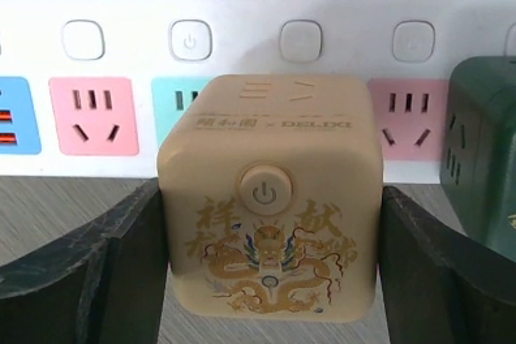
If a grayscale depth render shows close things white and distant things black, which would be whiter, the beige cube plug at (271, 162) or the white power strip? the beige cube plug
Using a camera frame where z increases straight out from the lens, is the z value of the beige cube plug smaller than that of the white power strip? yes
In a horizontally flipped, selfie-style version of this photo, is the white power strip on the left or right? right
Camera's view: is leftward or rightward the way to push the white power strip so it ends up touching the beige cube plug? rightward
